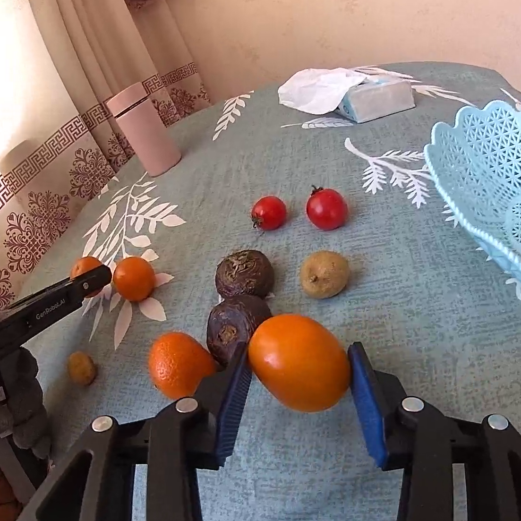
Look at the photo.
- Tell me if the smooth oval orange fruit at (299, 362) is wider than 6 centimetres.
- no
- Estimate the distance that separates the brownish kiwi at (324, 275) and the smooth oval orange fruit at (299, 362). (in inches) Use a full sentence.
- The brownish kiwi at (324, 275) and the smooth oval orange fruit at (299, 362) sit about 2.6 inches from each other.
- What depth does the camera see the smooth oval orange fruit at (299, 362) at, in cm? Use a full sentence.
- The distance from the camera to the smooth oval orange fruit at (299, 362) is 10.2 centimetres.
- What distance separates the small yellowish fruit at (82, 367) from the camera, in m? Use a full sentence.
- Measured from the camera, the small yellowish fruit at (82, 367) is 0.166 metres away.
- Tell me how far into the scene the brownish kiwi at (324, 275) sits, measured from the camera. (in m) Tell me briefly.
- The depth of the brownish kiwi at (324, 275) is 0.157 metres.
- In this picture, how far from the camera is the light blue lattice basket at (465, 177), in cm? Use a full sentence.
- Measured from the camera, the light blue lattice basket at (465, 177) is 16.4 centimetres away.
